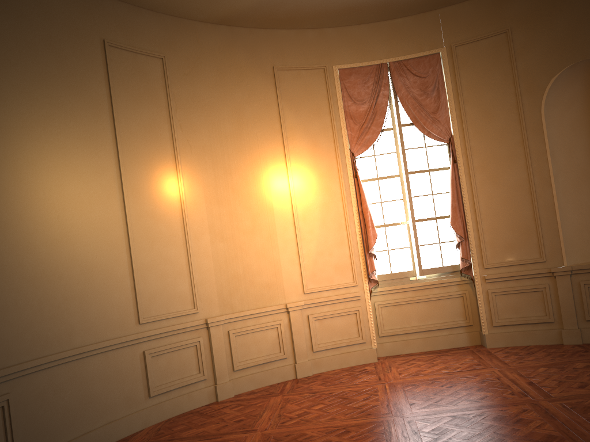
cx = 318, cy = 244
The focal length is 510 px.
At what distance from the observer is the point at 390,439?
3.65m

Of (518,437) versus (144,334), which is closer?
(518,437)

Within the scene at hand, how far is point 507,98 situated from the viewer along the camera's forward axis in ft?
20.1

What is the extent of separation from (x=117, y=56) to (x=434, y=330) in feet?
15.9

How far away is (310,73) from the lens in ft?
21.1

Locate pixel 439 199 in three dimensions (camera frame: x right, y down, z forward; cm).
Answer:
(156, -58, 657)

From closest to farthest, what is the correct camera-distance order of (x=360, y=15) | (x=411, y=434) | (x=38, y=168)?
1. (x=411, y=434)
2. (x=38, y=168)
3. (x=360, y=15)

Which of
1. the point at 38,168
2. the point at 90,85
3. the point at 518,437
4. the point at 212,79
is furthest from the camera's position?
the point at 212,79

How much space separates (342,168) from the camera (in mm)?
6426

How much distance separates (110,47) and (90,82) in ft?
1.66

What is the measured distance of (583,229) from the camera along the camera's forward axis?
19.9ft

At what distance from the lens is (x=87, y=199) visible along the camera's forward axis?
4638 millimetres

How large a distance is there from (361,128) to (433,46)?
1359mm

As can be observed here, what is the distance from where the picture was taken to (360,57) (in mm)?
6514

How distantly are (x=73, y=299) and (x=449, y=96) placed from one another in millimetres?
4818

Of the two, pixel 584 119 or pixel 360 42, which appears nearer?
pixel 584 119

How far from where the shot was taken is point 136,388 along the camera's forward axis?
15.8 ft

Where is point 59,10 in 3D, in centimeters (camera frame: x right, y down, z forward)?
(-236, -213, 464)

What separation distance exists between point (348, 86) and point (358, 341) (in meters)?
3.21

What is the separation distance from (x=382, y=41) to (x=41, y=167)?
4.32 metres

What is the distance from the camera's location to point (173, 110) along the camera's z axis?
18.2ft

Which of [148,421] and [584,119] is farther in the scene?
[584,119]

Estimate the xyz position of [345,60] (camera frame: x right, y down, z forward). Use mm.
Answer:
(341, -2350, 6502)
